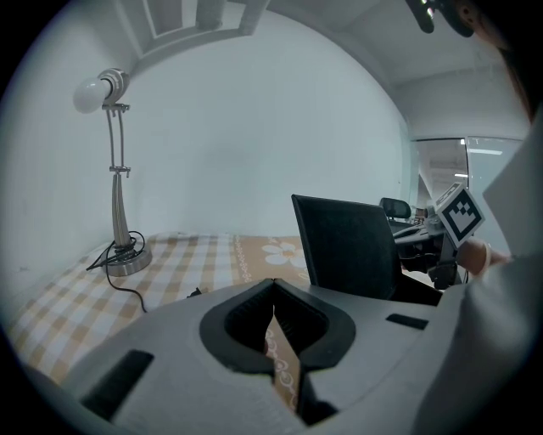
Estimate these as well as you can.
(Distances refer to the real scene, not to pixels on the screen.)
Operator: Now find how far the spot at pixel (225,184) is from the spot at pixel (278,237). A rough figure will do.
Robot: Somewhere around 32 centimeters.
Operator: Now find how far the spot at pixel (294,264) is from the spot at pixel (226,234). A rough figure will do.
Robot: Somewhere around 29 centimeters.
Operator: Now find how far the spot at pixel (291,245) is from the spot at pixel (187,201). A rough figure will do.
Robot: Somewhere around 43 centimeters.
